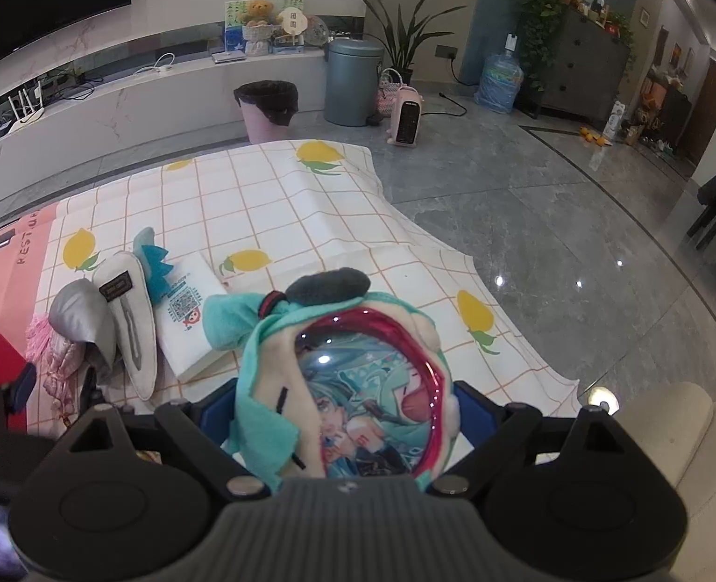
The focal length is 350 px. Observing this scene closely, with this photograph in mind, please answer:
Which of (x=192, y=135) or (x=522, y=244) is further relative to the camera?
(x=192, y=135)

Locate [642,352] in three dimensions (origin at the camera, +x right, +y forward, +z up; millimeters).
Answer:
(906, 821, -185)

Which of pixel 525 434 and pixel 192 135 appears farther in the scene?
pixel 192 135

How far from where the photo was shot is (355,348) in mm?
125

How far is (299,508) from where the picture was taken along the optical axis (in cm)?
4.9

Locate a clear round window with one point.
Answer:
(355, 384)

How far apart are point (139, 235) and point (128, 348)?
99 mm

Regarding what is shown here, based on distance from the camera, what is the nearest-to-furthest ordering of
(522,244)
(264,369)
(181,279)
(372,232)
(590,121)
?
1. (264,369)
2. (181,279)
3. (372,232)
4. (522,244)
5. (590,121)

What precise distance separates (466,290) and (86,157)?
5.460 ft

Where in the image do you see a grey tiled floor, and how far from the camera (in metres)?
[565,220], 1.202 metres

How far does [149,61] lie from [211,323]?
178.3cm

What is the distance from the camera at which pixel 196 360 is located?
0.23 meters

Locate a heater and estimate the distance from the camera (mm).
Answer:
(408, 117), 1258 mm

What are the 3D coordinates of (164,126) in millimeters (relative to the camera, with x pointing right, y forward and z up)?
(-853, 1254, 738)

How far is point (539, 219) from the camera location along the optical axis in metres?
1.16

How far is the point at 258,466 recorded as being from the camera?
0.10m

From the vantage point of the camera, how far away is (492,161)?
4.647 ft

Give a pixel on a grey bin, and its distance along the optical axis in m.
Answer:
(355,80), 1.299 m

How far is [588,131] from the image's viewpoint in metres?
2.17

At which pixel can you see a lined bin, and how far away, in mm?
[268,108], 1114 mm

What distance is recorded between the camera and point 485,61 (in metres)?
1.92

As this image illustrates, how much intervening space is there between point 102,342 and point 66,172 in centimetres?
157.6
